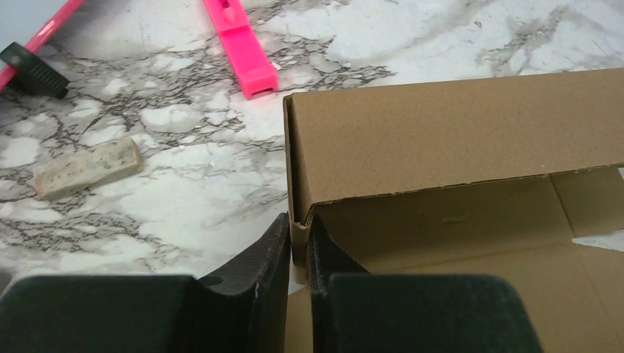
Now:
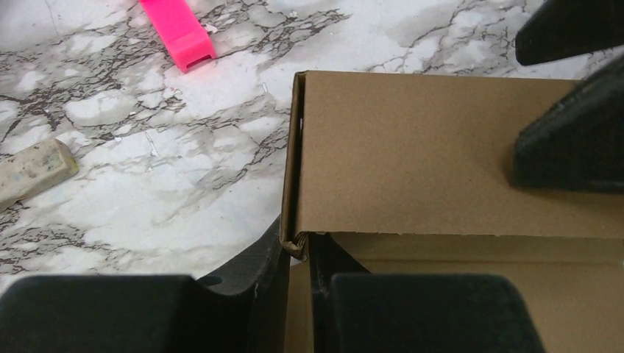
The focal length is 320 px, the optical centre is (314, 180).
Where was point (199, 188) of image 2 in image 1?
[247, 201]
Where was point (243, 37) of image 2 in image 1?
[302, 77]
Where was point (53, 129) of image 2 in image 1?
[127, 130]
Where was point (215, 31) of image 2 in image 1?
[278, 69]
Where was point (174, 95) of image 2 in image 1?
[236, 117]
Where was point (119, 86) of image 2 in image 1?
[190, 102]
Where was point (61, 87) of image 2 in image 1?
[140, 96]
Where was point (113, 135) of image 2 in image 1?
[178, 143]
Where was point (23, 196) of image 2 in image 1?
[93, 184]
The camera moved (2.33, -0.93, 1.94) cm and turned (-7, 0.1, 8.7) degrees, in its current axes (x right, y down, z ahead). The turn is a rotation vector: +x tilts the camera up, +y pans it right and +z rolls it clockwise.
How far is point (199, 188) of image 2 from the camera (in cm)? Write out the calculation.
Match in image 1: (247, 201)
Lens distortion: small
Without the rotation = (247, 201) rotated by (7, -0.1, -8.7) degrees = (248, 172)
Disparity in x = 248 − 199 = 49 px
Pixels from centre = 248 − 314 = -66 px
Depth = (focal length × move right − pixels from centre × move ahead) / disparity = (320 × 2.33 − (-66) × 1.94) / 49 = (745.6 − (-128.04)) / 49 = 873.64 / 49 = 17.8 cm
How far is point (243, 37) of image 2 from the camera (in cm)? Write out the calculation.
Match in image 1: (302, 77)
Lens distortion: small
Without the rotation = (302, 77) rotated by (7, -0.1, -8.7) degrees = (282, 35)
Disparity in x = 282 − 243 = 39 px
Pixels from centre = 282 − 314 = -32 px
Depth = (focal length × move right − pixels from centre × move ahead) / disparity = (320 × 2.33 − (-32) × 1.94) / 39 = (745.6 − (-62.08)) / 39 = 807.68 / 39 = 20.7 cm
